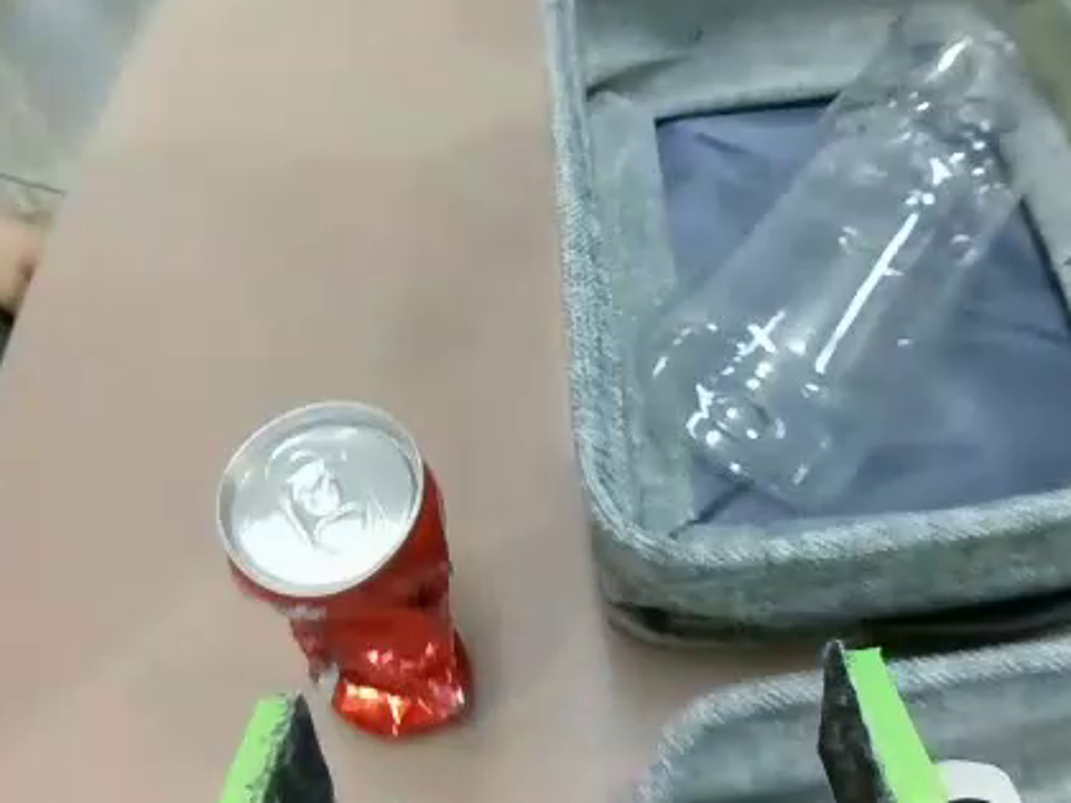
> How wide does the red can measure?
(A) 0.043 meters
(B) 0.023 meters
(A)
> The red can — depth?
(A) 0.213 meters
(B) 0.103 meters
(A)
